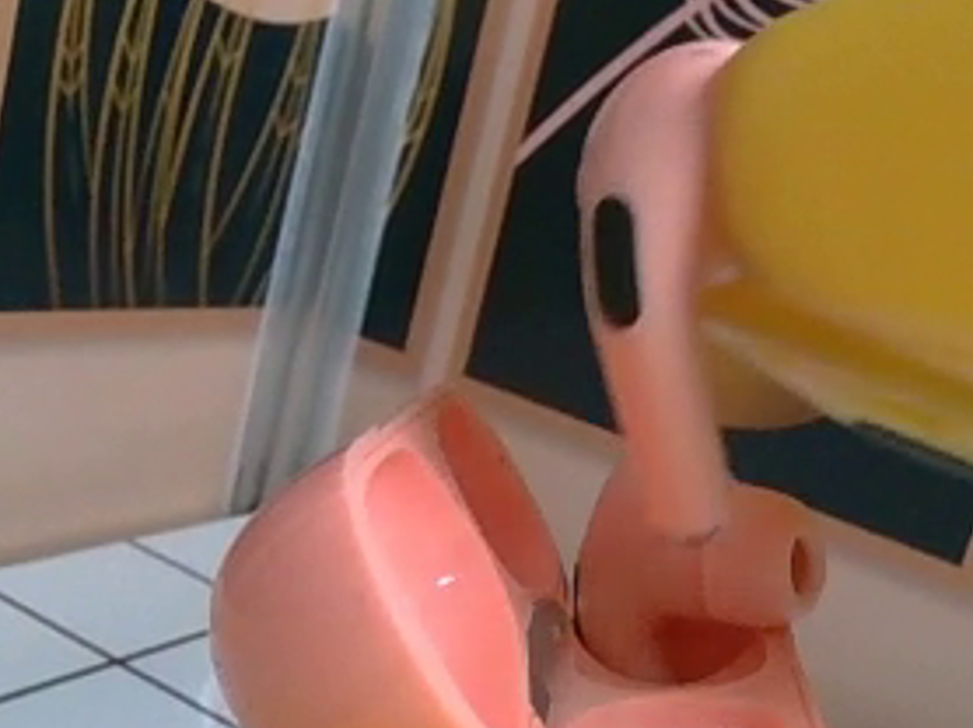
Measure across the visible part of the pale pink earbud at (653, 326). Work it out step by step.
Real span ≈ 3.1 cm
Edge pixels: (651, 529), (658, 57)
Span in pixels = √((658 − 651)² + (529 − 57)²) = 472 px
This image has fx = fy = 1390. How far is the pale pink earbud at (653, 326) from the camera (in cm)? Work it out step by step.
Distance = focal length × real span ÷ span in pixels = 1390 × 3.1 ÷ 472 = 9.1 cm
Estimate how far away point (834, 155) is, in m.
0.079
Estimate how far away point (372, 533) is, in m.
0.073
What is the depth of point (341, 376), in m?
0.846
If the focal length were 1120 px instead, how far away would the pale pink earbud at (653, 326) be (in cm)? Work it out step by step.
Distance = focal length × real span ÷ span in pixels = 1120 × 3.1 ÷ 472 = 7.4 cm
